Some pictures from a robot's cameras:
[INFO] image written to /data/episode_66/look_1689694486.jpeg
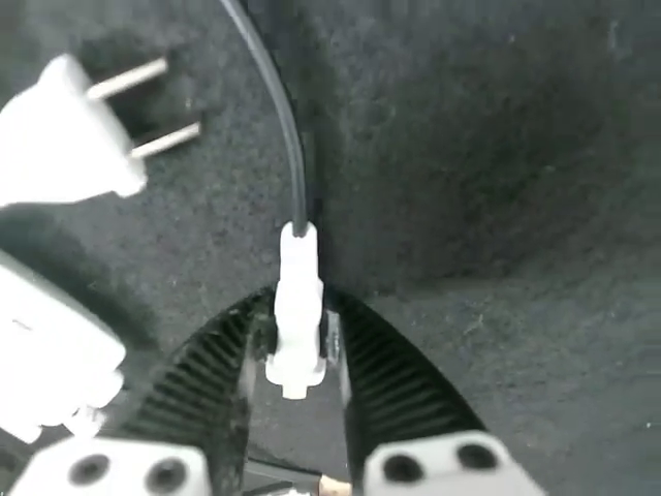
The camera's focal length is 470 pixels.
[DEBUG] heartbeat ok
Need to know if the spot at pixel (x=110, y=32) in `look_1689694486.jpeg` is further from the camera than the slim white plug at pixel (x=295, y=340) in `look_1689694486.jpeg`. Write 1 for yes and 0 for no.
0

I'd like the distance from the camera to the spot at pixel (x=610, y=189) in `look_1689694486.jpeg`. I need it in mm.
100 mm

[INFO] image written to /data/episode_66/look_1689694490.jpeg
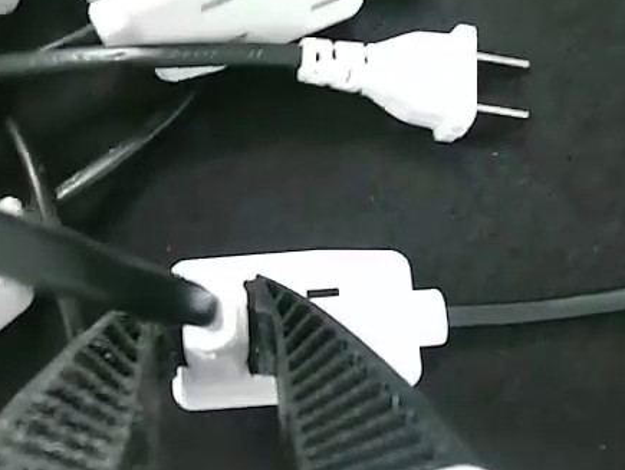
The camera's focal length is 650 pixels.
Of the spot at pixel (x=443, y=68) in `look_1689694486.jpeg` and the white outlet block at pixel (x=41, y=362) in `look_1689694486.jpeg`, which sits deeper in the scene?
The white outlet block at pixel (x=41, y=362) in `look_1689694486.jpeg`

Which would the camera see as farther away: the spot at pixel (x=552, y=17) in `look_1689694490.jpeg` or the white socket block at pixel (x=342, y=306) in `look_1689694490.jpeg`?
The spot at pixel (x=552, y=17) in `look_1689694490.jpeg`

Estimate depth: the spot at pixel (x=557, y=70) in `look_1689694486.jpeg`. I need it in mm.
82 mm

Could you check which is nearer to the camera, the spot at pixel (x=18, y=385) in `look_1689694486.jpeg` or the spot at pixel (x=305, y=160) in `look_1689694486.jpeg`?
The spot at pixel (x=305, y=160) in `look_1689694486.jpeg`

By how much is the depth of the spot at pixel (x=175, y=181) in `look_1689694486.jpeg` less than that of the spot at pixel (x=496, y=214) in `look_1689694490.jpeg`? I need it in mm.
47 mm

